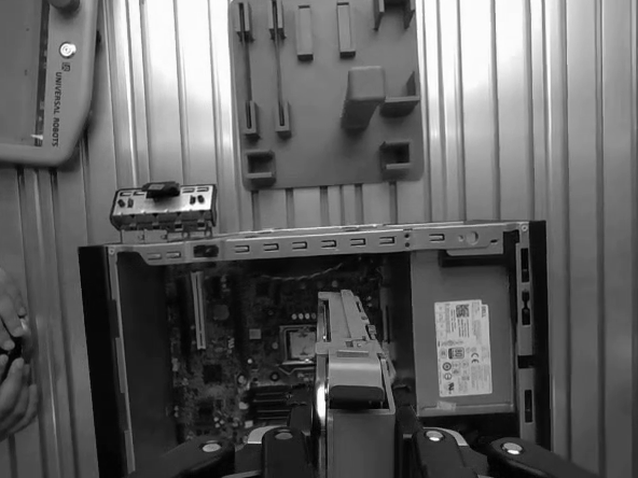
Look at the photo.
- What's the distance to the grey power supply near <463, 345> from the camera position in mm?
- about 340 mm
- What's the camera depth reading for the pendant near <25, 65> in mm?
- about 460 mm
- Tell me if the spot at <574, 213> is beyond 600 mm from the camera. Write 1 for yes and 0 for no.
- 0
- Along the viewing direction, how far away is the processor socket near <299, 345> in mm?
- about 481 mm
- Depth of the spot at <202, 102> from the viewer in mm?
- about 492 mm
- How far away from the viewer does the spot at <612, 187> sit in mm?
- about 489 mm
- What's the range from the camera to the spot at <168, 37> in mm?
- about 489 mm
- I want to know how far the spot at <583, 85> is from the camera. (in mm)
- about 485 mm
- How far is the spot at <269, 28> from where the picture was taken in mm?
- about 459 mm
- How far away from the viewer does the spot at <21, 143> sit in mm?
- about 464 mm
